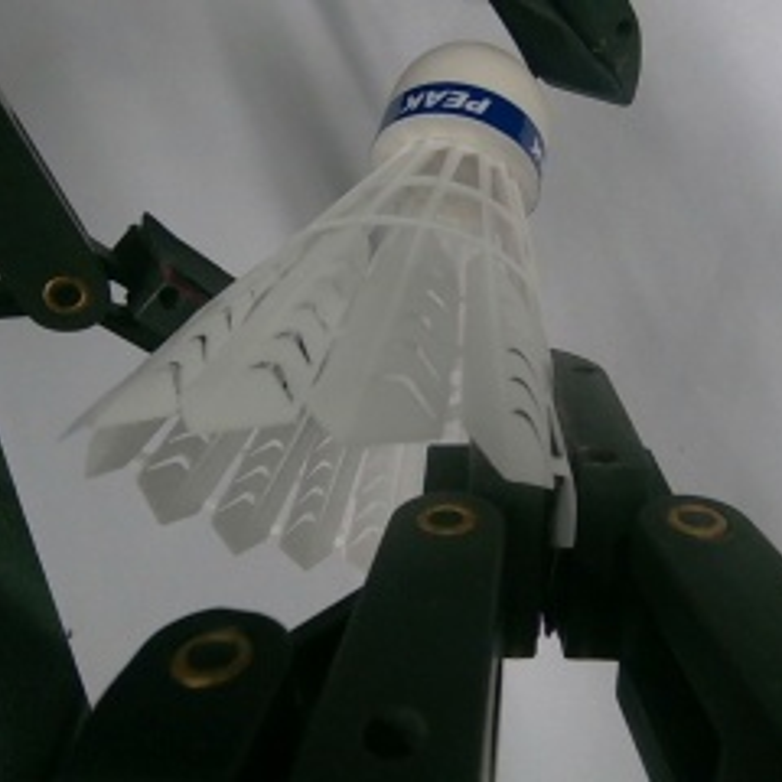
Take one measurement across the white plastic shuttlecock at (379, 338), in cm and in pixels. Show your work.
Physical span ≈ 3.7 cm
Opposite edges: (282, 247), (534, 483)
Span in pixels = √((534 − 282)² + (483 − 247)²) = 345 px
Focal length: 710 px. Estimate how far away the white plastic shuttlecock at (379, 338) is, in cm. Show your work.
Distance = focal length × physical span / span in pixels = 710 × 3.7 / 345 = 7.6 cm
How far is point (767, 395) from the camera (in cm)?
16.6
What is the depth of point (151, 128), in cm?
19.8
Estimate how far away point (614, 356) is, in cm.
17.2
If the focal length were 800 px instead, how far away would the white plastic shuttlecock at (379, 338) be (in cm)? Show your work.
Distance = focal length × physical span / span in pixels = 800 × 3.7 / 345 = 8.6 cm
